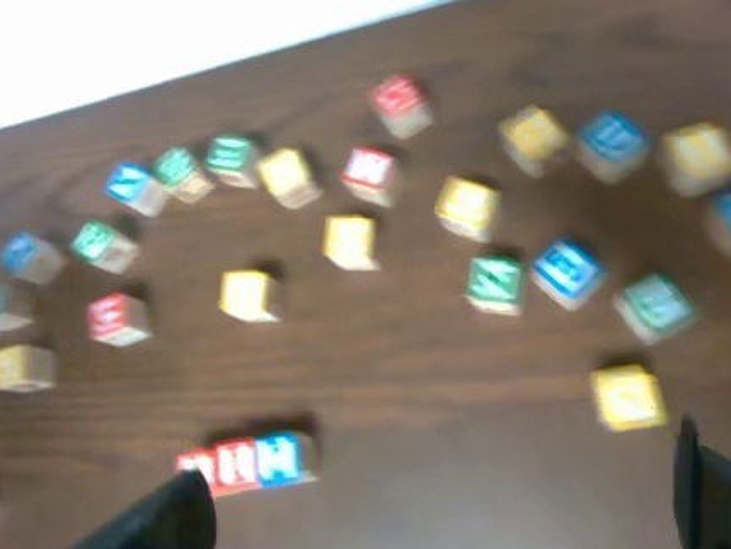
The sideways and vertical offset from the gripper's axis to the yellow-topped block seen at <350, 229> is 6 cm to the left and 5 cm down.
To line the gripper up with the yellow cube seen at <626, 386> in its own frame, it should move 12 cm to the right and 12 cm down.
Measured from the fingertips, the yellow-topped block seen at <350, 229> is 33 cm away.
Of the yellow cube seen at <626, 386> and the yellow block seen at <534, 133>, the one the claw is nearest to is the yellow cube.
